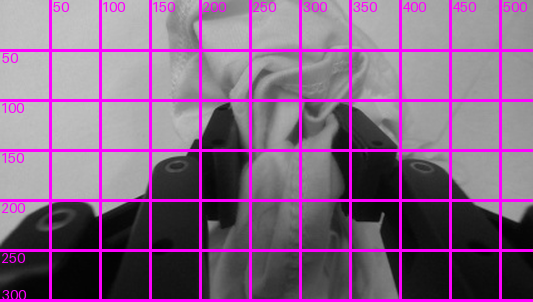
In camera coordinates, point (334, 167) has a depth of 9.4 centimeters.
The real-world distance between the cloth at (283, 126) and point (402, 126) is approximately 6.7 centimeters.
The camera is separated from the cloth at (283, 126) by 9.9 centimeters.
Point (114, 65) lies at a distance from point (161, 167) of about 11.2 centimeters.
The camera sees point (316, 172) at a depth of 8.7 centimeters.
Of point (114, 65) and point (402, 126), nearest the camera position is point (402, 126).
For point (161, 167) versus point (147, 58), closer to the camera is point (161, 167).
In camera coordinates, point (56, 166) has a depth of 14.4 centimeters.
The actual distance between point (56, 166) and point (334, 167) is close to 14.4 centimeters.
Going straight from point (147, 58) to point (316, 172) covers 12.6 centimeters.
